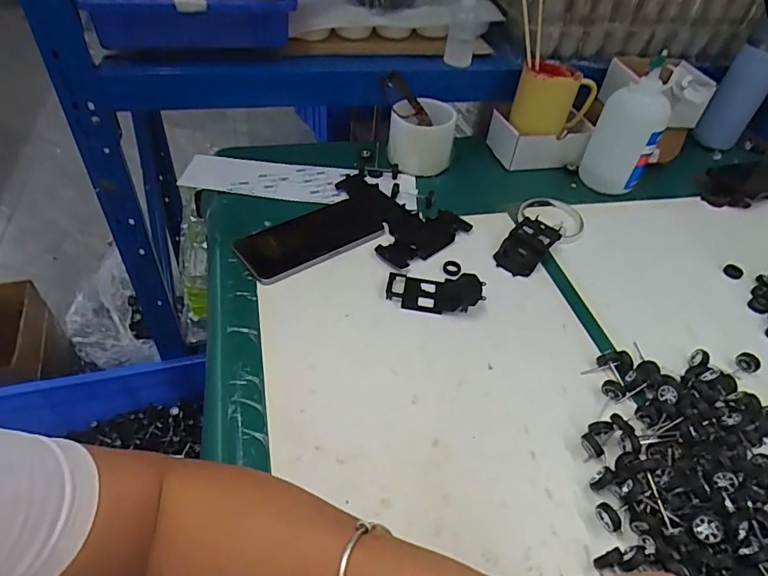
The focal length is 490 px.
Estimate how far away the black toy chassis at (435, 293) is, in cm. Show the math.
Endpoints: (386, 293), (483, 294)
Actual size ≈ 10.0 cm
Size in pixels = √((483 - 386)² + (294 - 293)²) = 97 px
Distance from the camera = focal length · actual size / size in pixels = 490 · 10.0 / 97 = 50.5 cm
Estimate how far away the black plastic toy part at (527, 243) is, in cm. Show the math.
Endpoints: (545, 223), (505, 270)
Actual size ≈ 7.2 cm
Size in pixels = √((545 - 505)² + (270 - 223)²) = 62 px
Distance from the camera = focal length · actual size / size in pixels = 490 · 7.2 / 62 = 56.9 cm
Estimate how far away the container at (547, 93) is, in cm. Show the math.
Endpoints: (514, 96), (596, 96)
Actual size ≈ 11.5 cm
Size in pixels = 596 - 514 = 82 px
Distance from the camera = focal length · actual size / size in pixels = 490 · 11.5 / 82 = 68.7 cm
